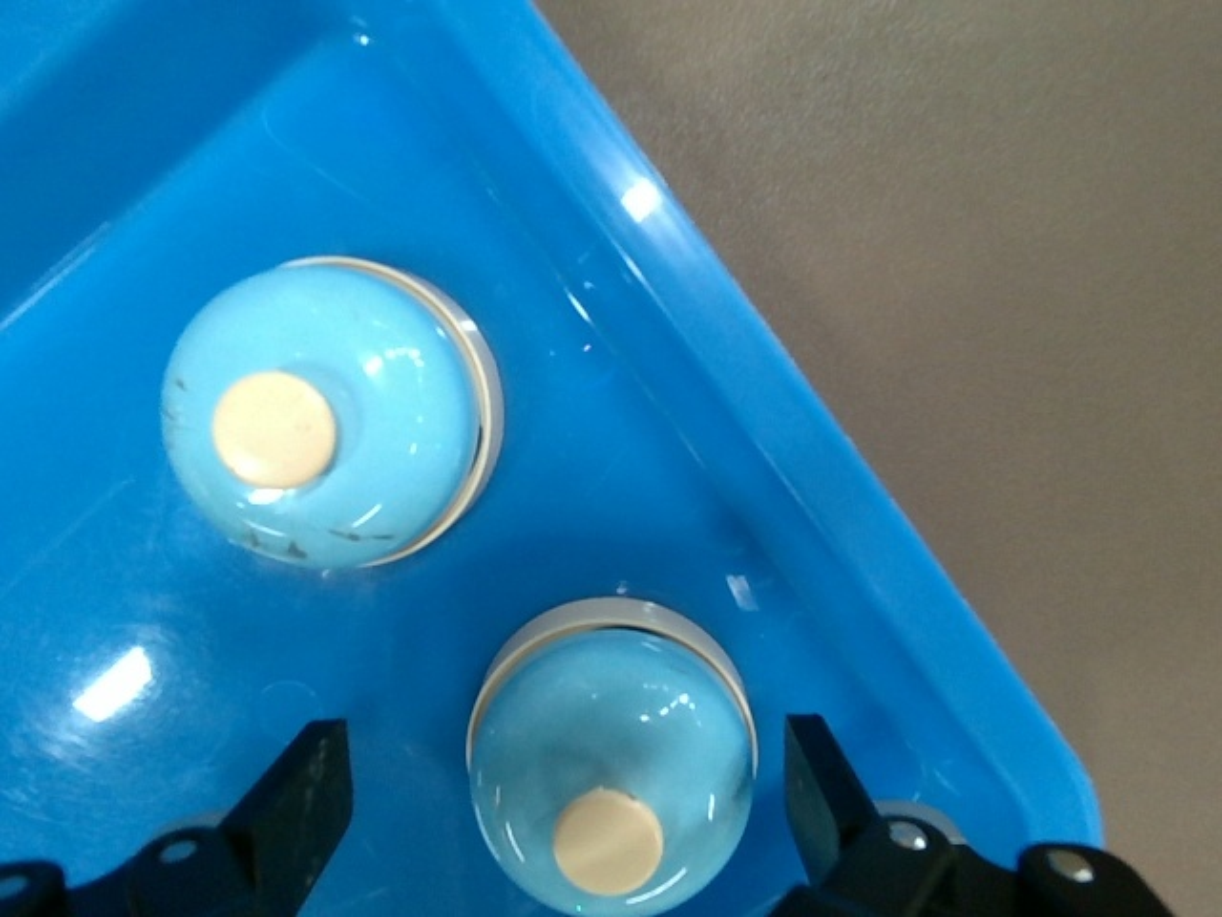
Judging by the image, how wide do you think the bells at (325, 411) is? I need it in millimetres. 63 millimetres
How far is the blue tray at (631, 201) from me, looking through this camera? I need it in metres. 0.130 metres
